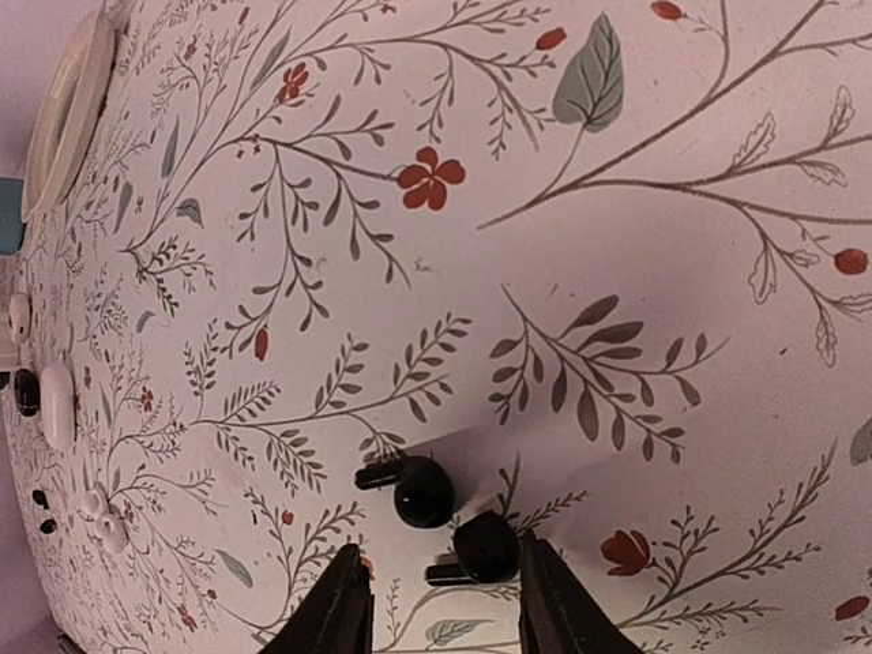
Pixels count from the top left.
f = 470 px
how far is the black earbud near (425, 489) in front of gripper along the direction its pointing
2.0 cm.
